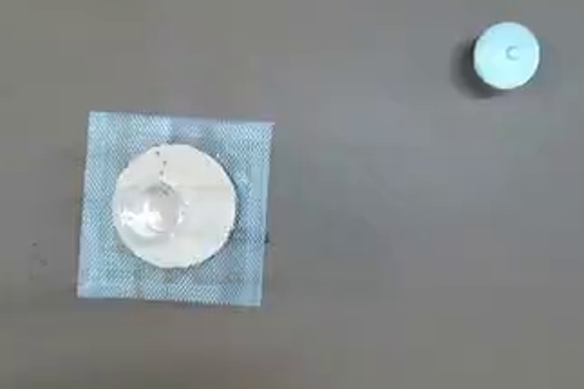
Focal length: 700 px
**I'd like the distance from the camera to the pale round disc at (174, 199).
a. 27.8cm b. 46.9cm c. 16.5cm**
b.

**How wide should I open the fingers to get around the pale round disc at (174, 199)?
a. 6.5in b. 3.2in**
b.

